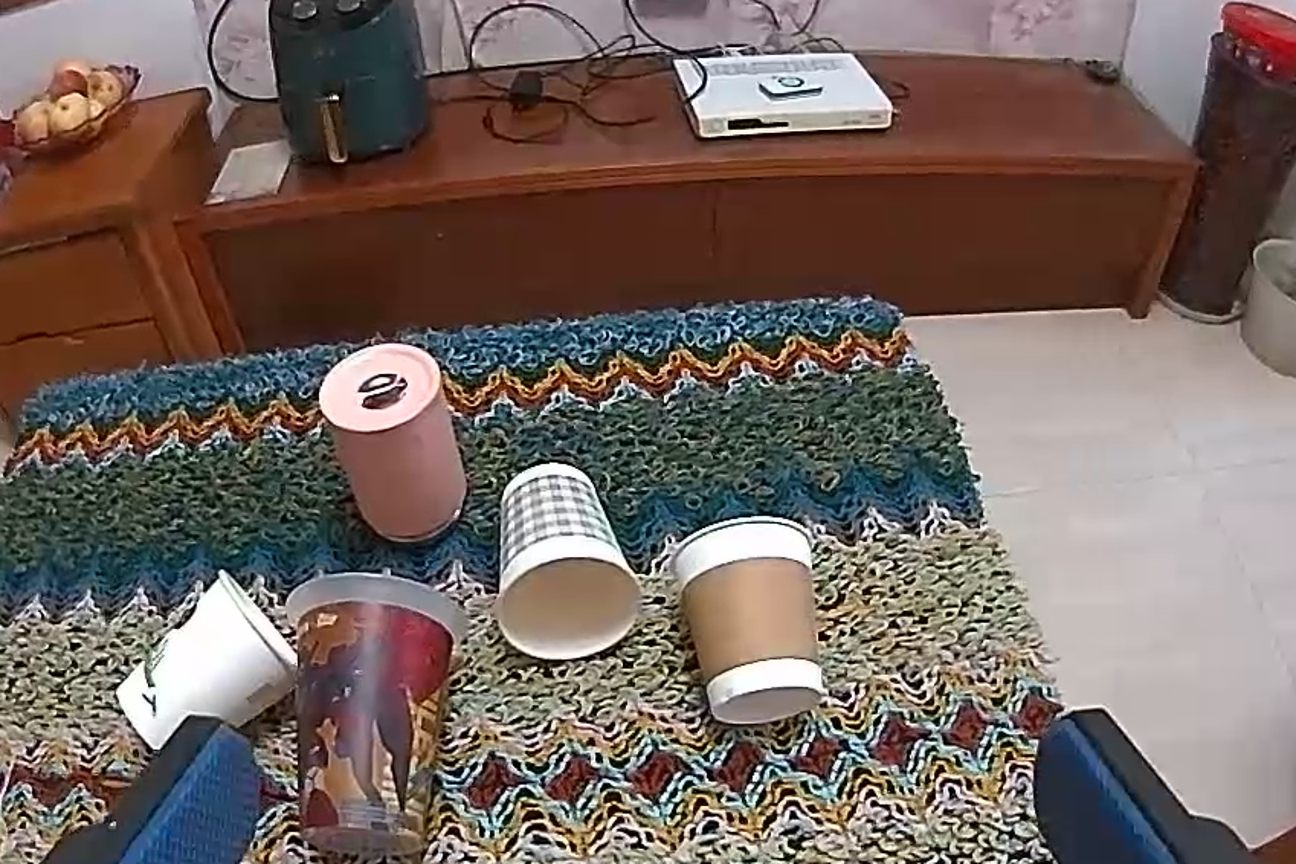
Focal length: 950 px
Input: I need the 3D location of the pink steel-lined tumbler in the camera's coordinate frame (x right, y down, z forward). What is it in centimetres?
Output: (-12.8, -1.0, 45.8)
